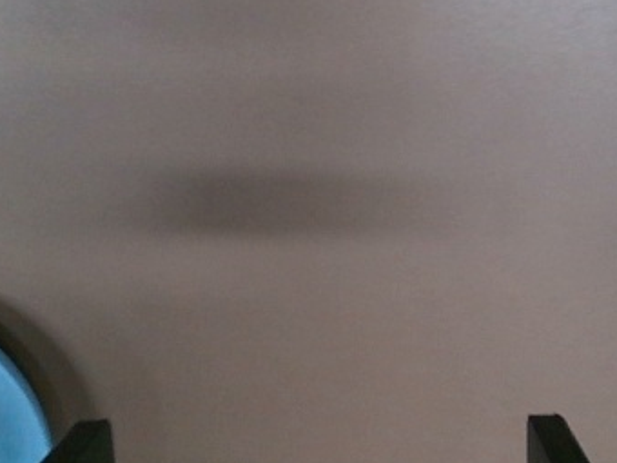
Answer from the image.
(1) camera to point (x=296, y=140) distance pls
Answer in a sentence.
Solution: It's about 351 millimetres away.
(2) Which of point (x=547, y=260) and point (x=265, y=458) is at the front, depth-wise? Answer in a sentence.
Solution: Pretty sure it's point (x=547, y=260).
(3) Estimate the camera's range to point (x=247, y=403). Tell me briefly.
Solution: Maybe 408 millimetres.
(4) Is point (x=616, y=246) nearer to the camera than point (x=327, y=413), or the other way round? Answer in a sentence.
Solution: It's point (x=616, y=246).
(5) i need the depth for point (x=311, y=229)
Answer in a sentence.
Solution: It's roughly 366 millimetres from the lens.
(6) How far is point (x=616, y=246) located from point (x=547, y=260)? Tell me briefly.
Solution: 35 millimetres or so.
